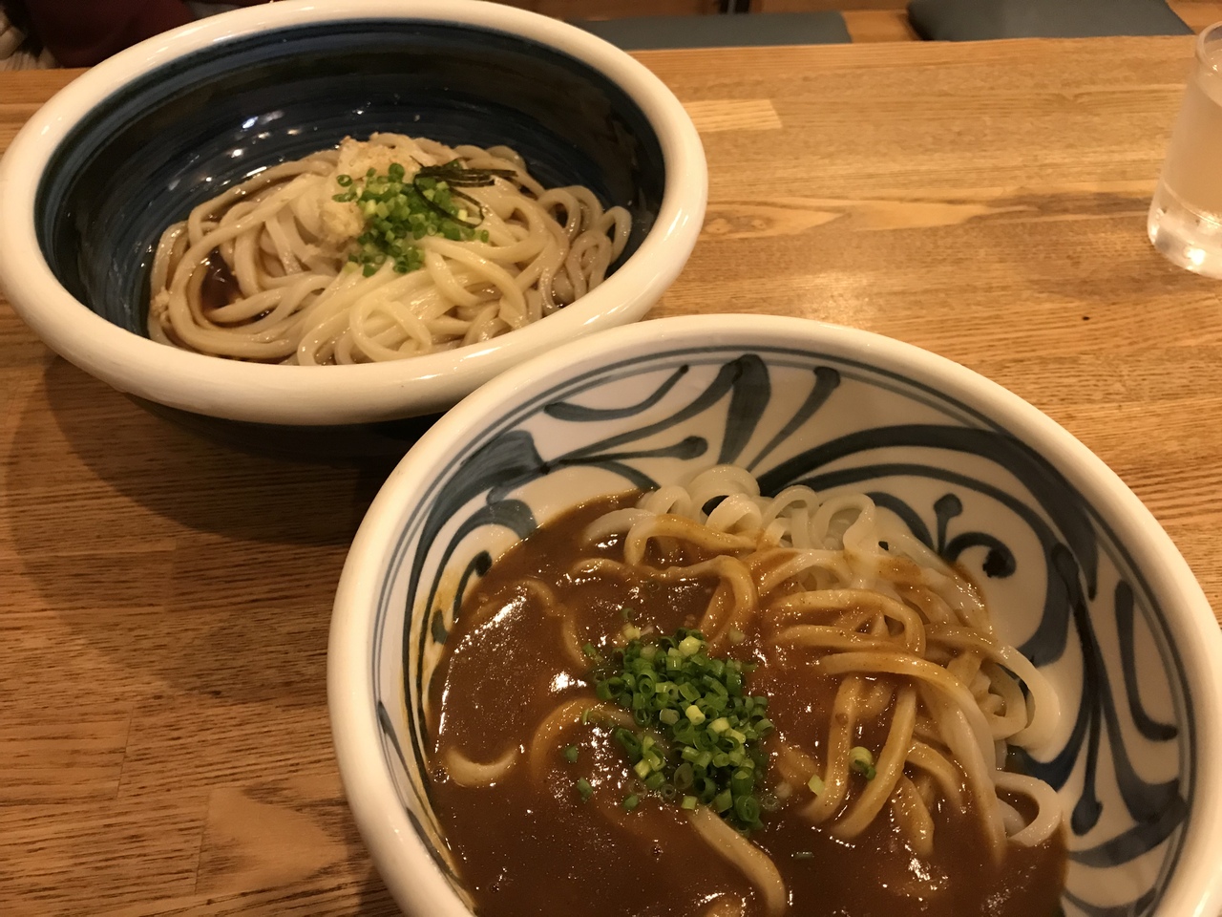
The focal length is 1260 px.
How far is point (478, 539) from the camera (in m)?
0.304
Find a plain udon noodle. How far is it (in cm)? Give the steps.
Position in the image: (389, 302)
Endpoints: (152, 284), (624, 236)
Span in pixels = √((624 - 152)² + (284 - 236)²) = 474 px
Actual span ≈ 14.6 cm
Depth = focal length · actual span / span in pixels = 1260 · 14.6 / 474 = 38.8 cm
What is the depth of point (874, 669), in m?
0.290
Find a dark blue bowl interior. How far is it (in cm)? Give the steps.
Position in the image: (314, 113)
Endpoints: (40, 186), (618, 88)
Span in pixels = √((618 - 40)² + (186 - 88)²) = 586 px
Actual span ≈ 18.4 cm
Depth = focal length · actual span / span in pixels = 1260 · 18.4 / 586 = 39.6 cm
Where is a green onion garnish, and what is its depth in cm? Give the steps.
Position in the image: (689, 723)
Endpoints: (631, 640), (760, 825)
Span in pixels = √((760 - 631)² + (825 - 640)²) = 226 px
Actual span ≈ 5.0 cm
Depth = focal length · actual span / span in pixels = 1260 · 5.0 / 226 = 27.9 cm
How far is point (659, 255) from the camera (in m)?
0.324
